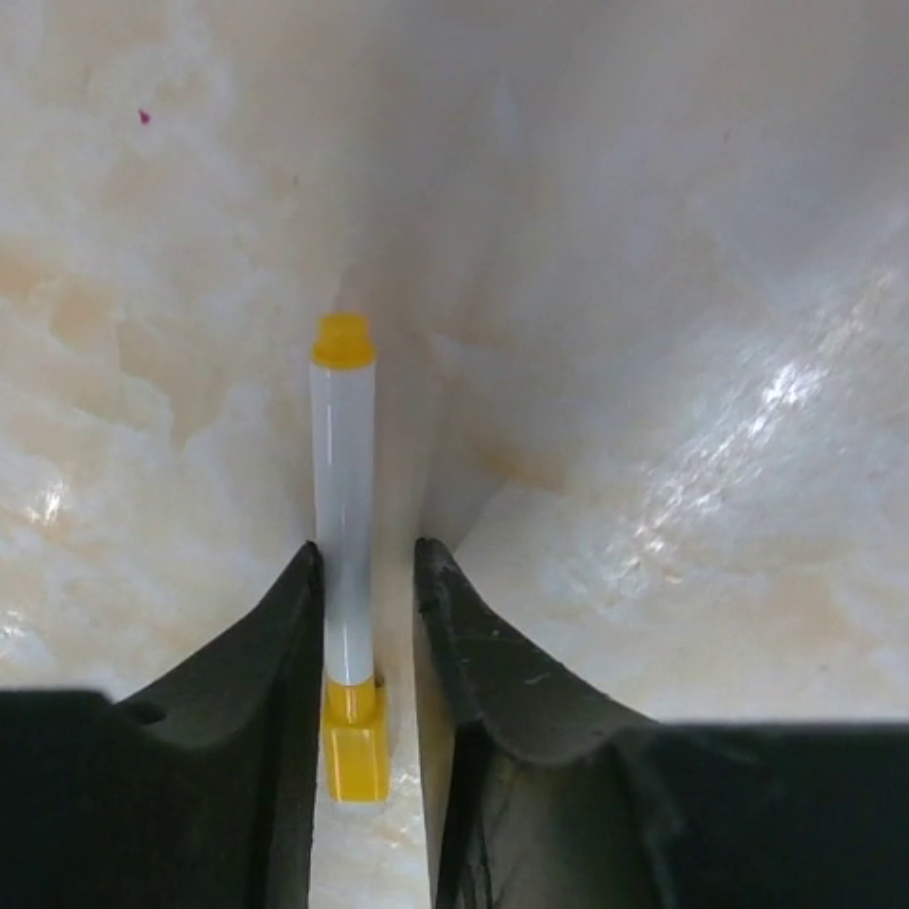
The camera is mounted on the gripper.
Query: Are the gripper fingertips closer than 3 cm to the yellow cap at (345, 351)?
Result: no
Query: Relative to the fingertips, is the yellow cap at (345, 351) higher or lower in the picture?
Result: higher
